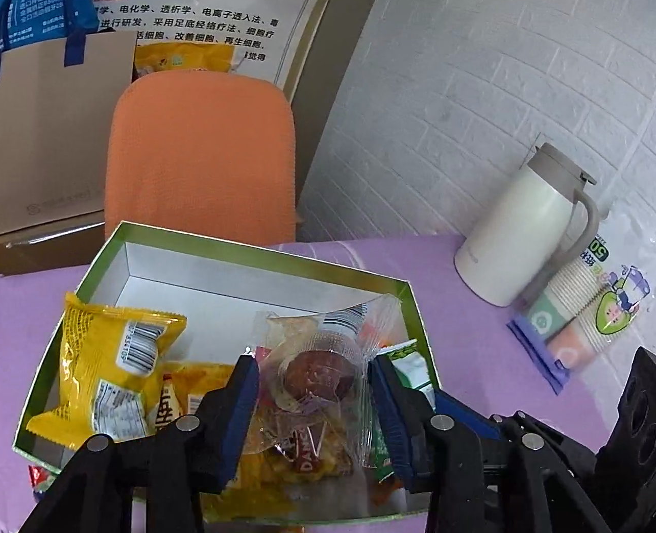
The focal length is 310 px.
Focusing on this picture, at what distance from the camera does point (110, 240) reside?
0.215 m

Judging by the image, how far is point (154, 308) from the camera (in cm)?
26.0

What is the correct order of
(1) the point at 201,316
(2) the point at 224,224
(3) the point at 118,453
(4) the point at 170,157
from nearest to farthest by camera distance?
(3) the point at 118,453 < (1) the point at 201,316 < (4) the point at 170,157 < (2) the point at 224,224

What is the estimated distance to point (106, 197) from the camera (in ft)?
1.407

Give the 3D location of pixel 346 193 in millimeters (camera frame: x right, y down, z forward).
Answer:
(55, -213, 906)

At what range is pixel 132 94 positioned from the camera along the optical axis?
38.4cm

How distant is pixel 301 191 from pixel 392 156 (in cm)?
46.0

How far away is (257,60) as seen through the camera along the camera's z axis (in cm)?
72.0

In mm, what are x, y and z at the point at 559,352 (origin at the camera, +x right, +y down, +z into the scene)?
(347, 122, 363)

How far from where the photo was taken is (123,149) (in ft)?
1.343

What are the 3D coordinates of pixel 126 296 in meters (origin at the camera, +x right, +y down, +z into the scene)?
(-0.191, 0.027, 0.255)

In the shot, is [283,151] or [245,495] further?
[283,151]

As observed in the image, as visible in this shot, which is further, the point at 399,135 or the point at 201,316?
the point at 399,135

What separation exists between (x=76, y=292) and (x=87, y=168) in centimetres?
46.9

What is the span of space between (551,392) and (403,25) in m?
0.856

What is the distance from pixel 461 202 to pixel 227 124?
1.560ft

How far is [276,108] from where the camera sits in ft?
1.778

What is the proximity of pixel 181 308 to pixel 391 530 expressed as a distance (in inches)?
10.62

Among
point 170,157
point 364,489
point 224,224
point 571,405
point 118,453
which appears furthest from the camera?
point 224,224

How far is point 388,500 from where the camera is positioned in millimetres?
193

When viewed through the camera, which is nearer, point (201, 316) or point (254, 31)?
point (201, 316)

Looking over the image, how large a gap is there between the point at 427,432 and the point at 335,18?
96.7 centimetres

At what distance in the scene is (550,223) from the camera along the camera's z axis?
36.1cm
